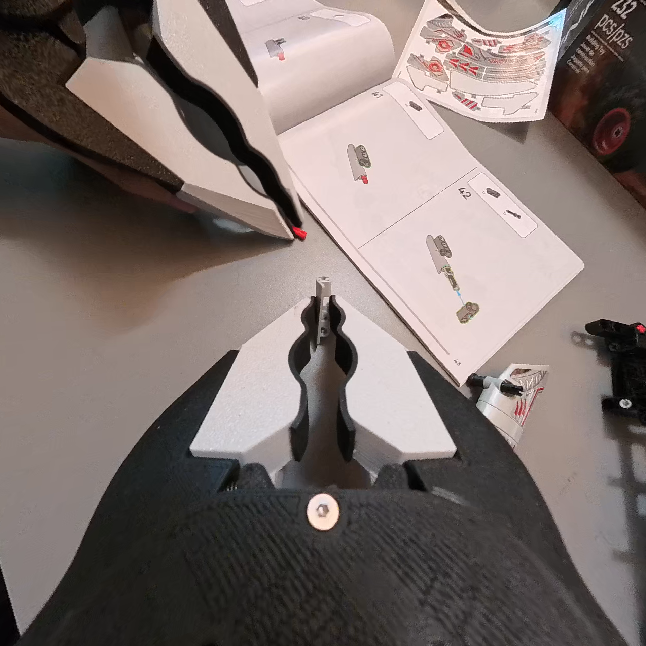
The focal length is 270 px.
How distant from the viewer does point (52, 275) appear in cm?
14.5

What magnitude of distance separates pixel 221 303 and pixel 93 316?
6.5cm

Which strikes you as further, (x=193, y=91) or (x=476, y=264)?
(x=476, y=264)

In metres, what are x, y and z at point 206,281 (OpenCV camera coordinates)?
(-0.066, -0.023, 0.153)

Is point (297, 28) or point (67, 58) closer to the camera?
point (67, 58)

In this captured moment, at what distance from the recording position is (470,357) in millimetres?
154

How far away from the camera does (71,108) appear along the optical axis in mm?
89

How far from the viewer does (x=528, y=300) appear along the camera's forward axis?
0.555 ft

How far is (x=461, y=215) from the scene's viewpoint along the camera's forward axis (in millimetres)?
182

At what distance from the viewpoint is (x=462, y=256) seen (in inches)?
6.81

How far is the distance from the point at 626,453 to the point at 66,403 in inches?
11.51

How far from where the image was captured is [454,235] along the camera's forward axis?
0.177 meters

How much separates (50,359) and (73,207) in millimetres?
88

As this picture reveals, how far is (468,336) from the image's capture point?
0.520ft

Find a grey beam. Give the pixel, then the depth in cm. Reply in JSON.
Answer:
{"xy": [322, 292], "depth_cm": 13.1}

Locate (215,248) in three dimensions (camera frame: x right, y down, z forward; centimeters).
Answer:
(-6.3, -4.4, 15.9)

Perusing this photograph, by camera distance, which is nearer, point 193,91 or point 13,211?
point 193,91

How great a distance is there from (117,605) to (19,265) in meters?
0.183
